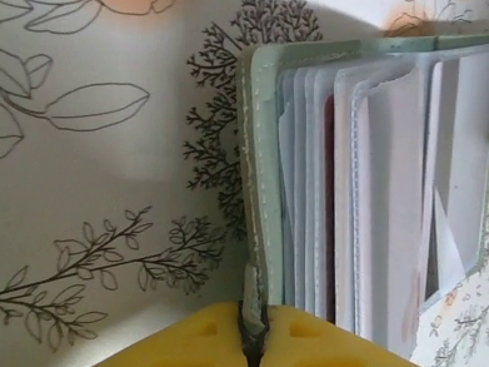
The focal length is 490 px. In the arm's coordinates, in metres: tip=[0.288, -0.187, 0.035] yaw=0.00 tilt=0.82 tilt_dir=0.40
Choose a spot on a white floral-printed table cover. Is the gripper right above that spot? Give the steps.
White floral-printed table cover: pixel (51, 10)
Spot straight below the gripper: (184, 296)
Offset right in the image ≈ -0.025 m
Offset up in the image ≈ 0.060 m
Image right, in the arm's axes = (cos(yaw), sin(yaw)) = (cos(0.00), sin(0.00)) = (1.000, 0.000)
Image up, in the arm's axes = (-sin(yaw), cos(yaw)) = (0.000, 1.000)
Move = offset right · image right + offset up · image up = -0.025 · (1.000, 0.000) + 0.060 · (0.000, 1.000) = (-0.025, 0.060) m
Target = tip + move = (0.288, -0.187) + (-0.025, 0.060) = (0.263, -0.127) m
Distance to move = √((-0.025)² + 0.060²) = 0.065 m
Lined up (within 0.02 m)? 0.065 ≥ 0.02, so no
